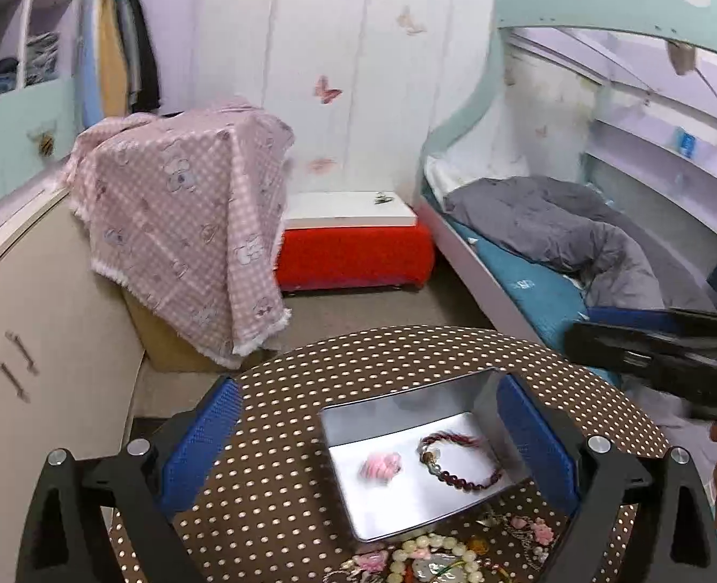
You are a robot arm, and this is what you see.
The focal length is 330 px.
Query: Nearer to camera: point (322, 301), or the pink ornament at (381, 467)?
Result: pink ornament at (381, 467)
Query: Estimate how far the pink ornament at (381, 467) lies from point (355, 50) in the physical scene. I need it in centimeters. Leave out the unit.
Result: 149.6
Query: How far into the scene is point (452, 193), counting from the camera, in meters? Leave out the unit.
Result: 1.345
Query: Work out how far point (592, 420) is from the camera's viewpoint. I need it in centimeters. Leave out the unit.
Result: 26.6
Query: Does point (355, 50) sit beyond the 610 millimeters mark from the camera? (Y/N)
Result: Y.
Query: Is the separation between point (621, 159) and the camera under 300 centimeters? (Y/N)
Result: Y.
